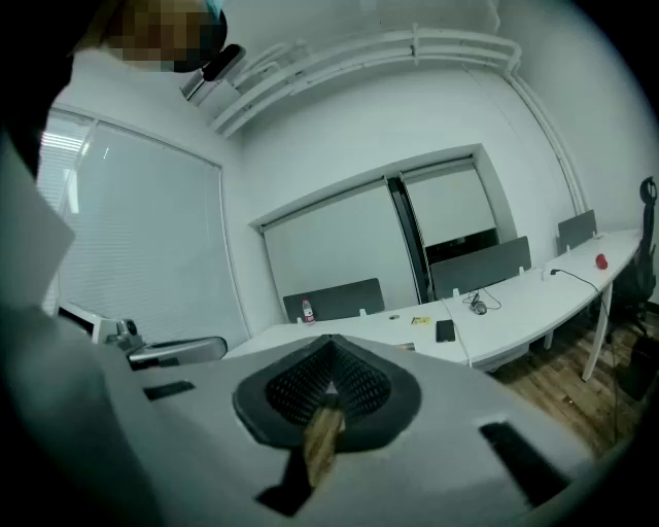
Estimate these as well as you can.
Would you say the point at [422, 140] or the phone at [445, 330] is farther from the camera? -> The point at [422, 140]
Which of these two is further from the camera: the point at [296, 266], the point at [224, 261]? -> The point at [296, 266]
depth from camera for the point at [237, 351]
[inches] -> 35.6 inches
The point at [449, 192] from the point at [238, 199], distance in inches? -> 78.2 inches
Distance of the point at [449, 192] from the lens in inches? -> 41.4 inches
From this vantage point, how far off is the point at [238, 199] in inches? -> 55.9 inches
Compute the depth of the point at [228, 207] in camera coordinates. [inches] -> 50.9 inches
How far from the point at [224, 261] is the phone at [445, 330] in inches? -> 61.9 inches
